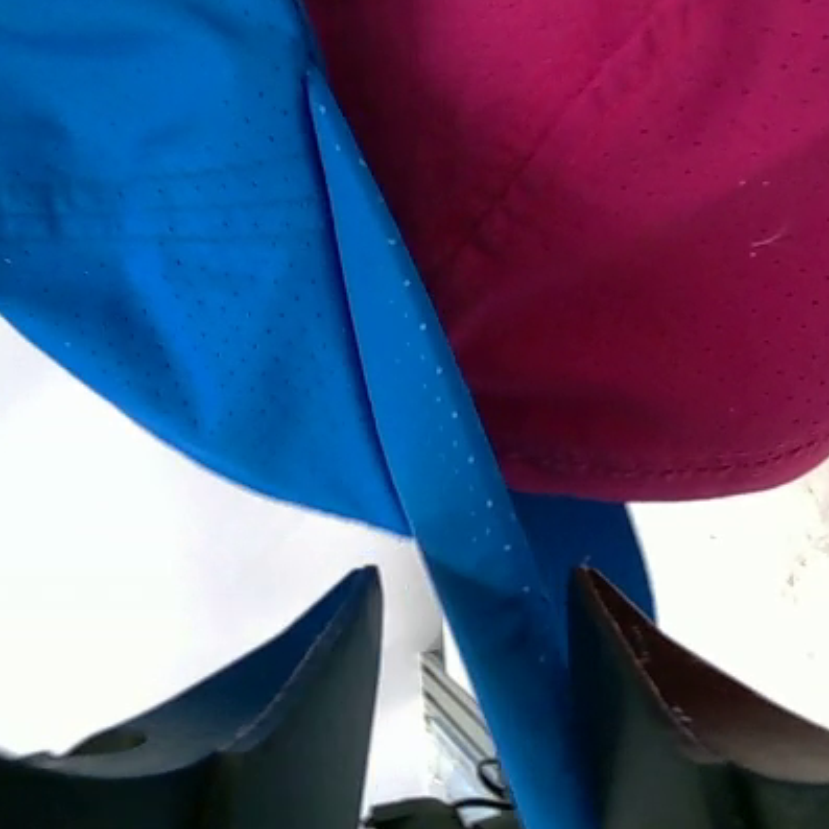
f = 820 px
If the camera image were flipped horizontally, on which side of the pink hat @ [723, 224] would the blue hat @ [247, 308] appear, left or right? right
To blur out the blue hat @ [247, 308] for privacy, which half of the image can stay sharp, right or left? right
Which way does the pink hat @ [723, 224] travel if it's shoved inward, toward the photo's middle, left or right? left
